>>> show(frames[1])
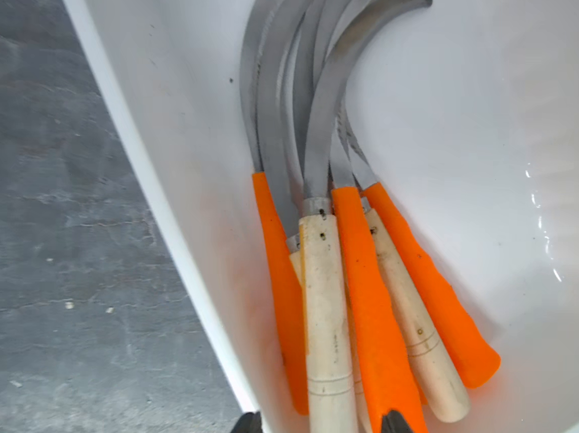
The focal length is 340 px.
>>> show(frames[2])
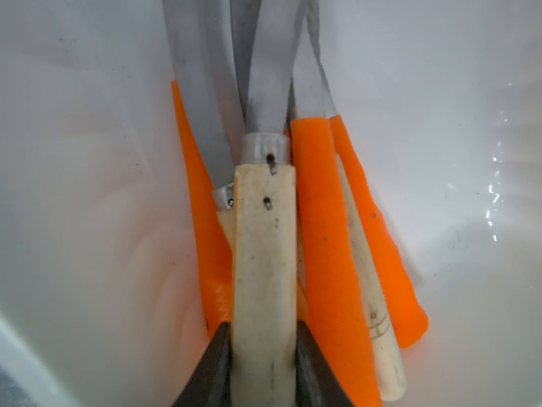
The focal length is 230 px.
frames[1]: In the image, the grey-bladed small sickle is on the right.
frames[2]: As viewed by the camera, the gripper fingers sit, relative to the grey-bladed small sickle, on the right.
